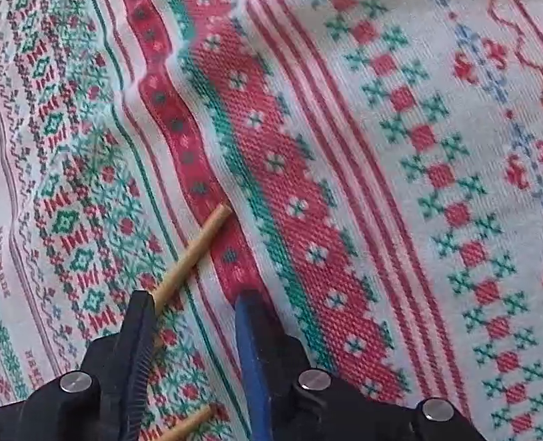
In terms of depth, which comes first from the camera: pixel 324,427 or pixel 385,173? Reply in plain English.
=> The closer one is pixel 324,427.
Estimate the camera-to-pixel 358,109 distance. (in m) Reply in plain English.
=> Around 0.109 metres.
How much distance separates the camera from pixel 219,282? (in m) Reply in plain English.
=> Around 0.133 metres.
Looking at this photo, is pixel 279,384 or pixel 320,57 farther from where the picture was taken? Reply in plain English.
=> That's pixel 320,57.
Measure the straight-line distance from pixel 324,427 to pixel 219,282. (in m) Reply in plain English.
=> Just about 0.072 metres.
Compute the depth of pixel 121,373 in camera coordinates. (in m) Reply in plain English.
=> Approximately 0.083 metres.
